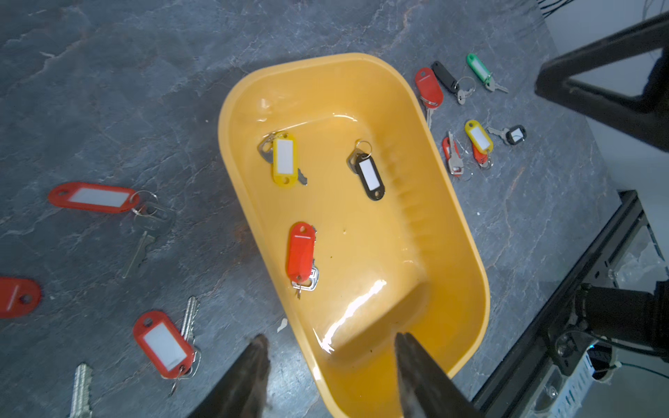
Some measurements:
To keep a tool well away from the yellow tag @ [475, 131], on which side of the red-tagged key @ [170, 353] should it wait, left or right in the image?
Left
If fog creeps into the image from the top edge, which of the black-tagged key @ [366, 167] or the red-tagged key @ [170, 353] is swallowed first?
The black-tagged key
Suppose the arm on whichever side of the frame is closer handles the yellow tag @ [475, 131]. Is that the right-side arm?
Yes
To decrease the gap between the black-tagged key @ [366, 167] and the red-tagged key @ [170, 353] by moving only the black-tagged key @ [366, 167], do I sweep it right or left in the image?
Left
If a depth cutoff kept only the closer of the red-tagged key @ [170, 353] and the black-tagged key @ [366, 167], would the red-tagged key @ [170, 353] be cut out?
No
